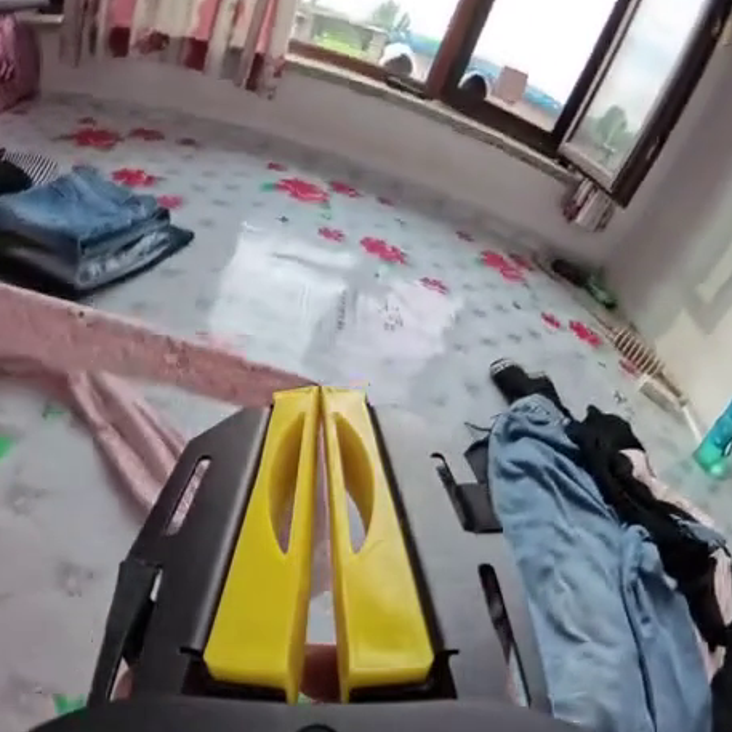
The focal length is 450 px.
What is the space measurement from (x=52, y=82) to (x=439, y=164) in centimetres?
168.4

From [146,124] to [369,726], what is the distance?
1.90 m

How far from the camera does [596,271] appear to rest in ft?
6.52

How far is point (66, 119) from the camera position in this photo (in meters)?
1.30

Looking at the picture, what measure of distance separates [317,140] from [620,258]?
55.51 inches

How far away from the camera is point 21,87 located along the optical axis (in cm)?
130.1

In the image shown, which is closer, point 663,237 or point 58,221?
point 58,221

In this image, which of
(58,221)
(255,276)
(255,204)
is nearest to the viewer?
(58,221)

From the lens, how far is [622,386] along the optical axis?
1301mm

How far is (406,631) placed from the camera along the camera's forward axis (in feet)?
0.20

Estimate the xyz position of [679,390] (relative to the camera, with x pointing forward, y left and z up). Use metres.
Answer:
(1.397, -1.111, -0.064)

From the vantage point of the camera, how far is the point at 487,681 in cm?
5.4

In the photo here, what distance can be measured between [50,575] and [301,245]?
0.94m

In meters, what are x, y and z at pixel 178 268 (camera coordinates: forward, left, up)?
(0.861, 0.379, 0.206)

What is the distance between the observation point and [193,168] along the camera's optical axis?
126.6 cm

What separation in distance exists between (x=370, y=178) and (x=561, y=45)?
1102 millimetres

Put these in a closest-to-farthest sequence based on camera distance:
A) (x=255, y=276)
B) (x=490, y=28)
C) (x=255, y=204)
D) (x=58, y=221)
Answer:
(x=58, y=221)
(x=255, y=276)
(x=255, y=204)
(x=490, y=28)

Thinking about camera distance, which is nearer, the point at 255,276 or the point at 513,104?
the point at 255,276

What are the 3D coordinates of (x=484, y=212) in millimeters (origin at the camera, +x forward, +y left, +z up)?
(1858, -516, 653)

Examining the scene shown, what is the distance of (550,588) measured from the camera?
21.06 inches

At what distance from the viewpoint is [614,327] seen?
1652 mm

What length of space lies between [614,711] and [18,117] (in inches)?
87.38

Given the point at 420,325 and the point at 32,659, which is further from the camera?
the point at 420,325
